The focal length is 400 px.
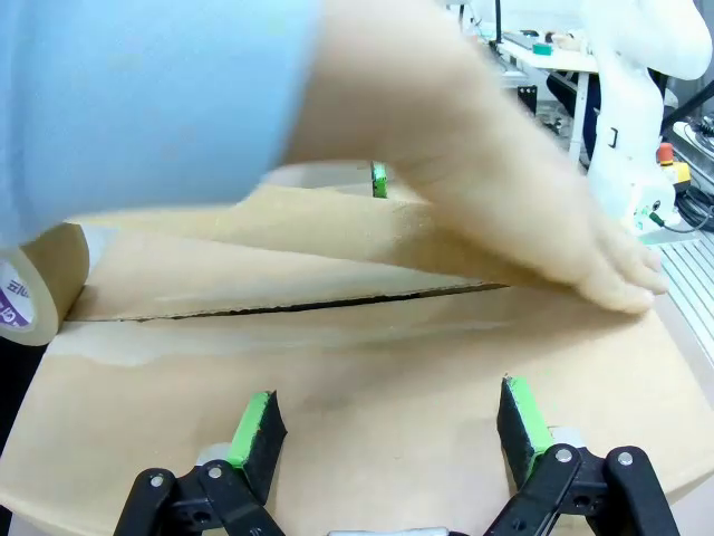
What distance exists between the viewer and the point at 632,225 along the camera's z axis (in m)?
0.572

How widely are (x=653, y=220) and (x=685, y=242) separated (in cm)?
8.6

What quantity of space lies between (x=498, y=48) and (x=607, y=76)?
1529 millimetres

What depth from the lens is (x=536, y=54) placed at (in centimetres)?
151.8

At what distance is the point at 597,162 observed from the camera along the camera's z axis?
0.581 m

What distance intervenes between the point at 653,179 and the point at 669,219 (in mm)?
107

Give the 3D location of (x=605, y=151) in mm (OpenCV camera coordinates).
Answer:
(391, -223, 552)

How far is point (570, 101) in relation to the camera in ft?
5.538

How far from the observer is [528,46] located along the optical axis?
5.401ft

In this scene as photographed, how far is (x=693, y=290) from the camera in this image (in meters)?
0.481

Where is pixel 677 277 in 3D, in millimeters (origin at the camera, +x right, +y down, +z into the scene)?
(496, -17, 507)

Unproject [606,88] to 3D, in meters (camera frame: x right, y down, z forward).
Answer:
(0.381, -0.316, 0.504)

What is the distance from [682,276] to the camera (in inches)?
19.90

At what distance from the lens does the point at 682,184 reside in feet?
2.048

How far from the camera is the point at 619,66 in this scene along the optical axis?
18.24 inches
